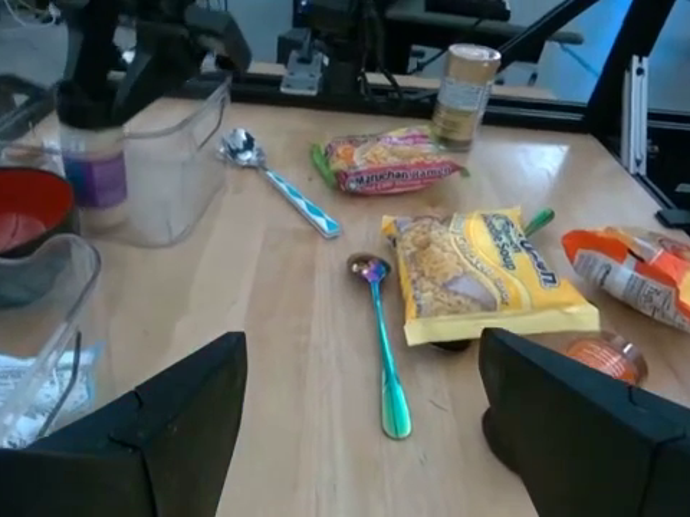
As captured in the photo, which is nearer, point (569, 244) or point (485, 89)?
point (569, 244)

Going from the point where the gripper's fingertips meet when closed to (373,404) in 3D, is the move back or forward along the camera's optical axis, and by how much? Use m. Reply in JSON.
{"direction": "forward", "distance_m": 0.178}

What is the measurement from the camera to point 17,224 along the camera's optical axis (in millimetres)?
326

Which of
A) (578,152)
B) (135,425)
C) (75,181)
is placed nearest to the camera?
(135,425)

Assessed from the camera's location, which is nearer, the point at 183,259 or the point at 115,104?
the point at 115,104

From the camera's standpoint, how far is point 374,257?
389 mm

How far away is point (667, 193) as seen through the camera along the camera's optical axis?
2.318 feet

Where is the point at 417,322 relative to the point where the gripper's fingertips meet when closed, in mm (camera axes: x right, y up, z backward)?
(43, -22, -197)

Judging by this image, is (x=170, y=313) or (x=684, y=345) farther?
(x=684, y=345)

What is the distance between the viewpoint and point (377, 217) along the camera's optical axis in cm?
44.8

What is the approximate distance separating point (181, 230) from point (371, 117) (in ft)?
1.12

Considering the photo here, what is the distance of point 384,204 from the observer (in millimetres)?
468

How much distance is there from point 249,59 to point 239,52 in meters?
0.01

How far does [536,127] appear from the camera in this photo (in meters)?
0.66

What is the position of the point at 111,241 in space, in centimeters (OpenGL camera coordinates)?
(-19.7, 1.4, -37.9)

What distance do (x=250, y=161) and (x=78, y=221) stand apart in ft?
0.69

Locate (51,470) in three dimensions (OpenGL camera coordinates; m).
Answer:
(-0.026, -0.019, -0.040)

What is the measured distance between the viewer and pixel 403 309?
0.35 m

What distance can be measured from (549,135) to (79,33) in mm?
566

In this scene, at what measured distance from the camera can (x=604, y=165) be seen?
1.927 feet

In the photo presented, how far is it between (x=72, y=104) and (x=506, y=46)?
509 mm

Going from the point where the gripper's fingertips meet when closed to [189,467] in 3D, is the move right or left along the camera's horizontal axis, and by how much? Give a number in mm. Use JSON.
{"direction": "left", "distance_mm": 28}

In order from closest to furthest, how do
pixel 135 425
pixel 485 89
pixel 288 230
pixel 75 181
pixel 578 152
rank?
pixel 135 425, pixel 75 181, pixel 288 230, pixel 485 89, pixel 578 152

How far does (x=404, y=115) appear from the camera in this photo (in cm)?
64.2

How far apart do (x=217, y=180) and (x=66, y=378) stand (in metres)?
0.26

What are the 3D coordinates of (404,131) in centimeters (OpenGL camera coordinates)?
(6.5, 14.0, -52.0)

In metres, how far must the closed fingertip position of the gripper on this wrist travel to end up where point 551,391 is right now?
0.04
